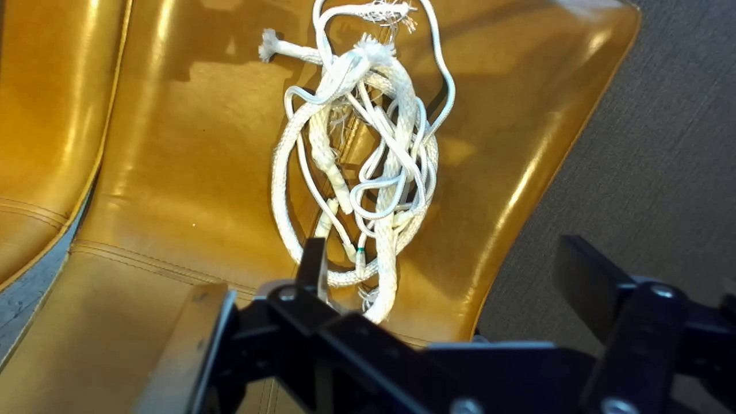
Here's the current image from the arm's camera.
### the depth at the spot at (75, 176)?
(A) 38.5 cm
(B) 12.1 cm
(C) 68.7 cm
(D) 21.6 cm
(A) 38.5 cm

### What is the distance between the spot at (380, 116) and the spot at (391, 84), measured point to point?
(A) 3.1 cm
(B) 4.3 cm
(A) 3.1 cm

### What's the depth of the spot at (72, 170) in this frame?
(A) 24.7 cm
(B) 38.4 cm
(B) 38.4 cm

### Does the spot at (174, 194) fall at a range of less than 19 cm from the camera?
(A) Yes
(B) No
(B) No

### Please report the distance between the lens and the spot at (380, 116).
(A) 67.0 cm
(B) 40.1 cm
(B) 40.1 cm

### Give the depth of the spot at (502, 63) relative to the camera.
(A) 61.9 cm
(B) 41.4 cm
(B) 41.4 cm

